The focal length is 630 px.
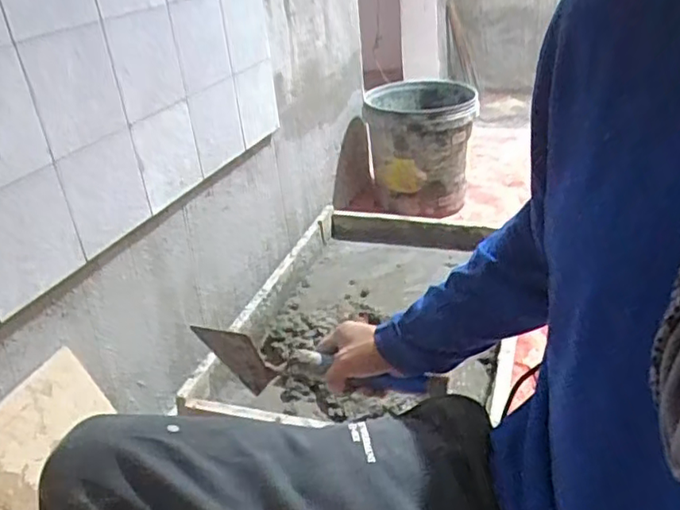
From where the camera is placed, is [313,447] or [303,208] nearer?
[313,447]

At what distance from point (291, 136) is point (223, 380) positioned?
0.536m

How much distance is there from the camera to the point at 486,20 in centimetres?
198.9

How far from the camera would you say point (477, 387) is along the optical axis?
108.3 cm

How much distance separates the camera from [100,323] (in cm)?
95.1

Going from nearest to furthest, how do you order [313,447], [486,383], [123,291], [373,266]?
[313,447] < [123,291] < [486,383] < [373,266]

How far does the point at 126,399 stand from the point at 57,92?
48.6cm

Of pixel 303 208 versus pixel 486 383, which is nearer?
pixel 486 383

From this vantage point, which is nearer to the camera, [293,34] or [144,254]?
[144,254]

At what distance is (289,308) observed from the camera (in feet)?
4.387

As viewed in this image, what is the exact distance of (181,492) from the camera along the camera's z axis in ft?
1.513

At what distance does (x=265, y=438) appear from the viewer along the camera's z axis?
0.514 meters

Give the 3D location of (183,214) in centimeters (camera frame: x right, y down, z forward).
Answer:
(-27.3, -7.0, 109.3)

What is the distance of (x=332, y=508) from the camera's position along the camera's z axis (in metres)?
0.466

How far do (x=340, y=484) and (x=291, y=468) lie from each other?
4.0 cm

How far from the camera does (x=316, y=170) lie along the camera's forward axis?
1.521m

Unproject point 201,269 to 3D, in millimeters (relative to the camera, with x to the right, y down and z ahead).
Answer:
(-260, 28, 1174)

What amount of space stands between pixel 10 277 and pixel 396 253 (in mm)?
864

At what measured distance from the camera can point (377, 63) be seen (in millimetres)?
1771

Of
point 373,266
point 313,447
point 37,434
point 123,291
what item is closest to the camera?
point 313,447

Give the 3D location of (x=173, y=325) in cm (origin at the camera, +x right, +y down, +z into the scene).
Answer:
(-29.6, 12.5, 111.5)

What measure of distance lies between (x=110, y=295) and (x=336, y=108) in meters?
0.750

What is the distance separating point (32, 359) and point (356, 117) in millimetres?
1013
